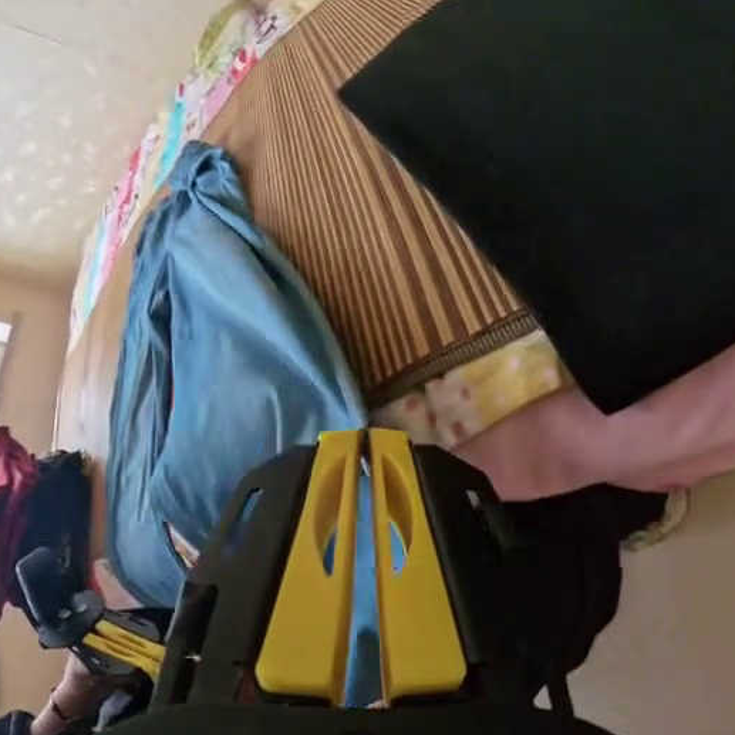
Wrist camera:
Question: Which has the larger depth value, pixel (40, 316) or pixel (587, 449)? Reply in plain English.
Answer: Pixel (40, 316) is further.

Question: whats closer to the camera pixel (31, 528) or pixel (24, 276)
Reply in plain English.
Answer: pixel (31, 528)

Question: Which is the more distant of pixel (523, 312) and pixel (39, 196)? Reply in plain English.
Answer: Pixel (39, 196) is further away.

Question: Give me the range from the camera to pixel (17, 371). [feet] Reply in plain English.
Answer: Looks like 6 ft.

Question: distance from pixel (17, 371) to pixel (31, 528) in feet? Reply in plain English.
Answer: Around 6 ft, point to point.

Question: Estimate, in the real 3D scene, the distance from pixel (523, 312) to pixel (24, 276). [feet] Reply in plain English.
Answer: Just about 10 ft.

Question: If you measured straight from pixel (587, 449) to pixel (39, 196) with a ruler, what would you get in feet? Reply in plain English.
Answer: That's roughly 9 ft.

